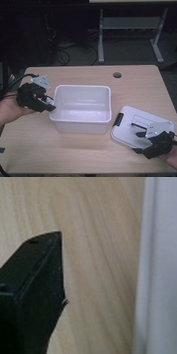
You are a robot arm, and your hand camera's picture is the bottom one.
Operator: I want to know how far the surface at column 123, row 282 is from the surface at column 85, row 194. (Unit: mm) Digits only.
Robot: 53
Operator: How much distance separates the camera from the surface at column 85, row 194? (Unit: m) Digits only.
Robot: 0.177
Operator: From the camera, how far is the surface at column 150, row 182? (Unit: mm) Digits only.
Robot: 159
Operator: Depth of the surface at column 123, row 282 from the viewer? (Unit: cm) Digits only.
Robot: 15.9
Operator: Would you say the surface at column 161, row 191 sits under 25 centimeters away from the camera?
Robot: Yes
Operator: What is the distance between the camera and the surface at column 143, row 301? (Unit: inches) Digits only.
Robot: 5.6
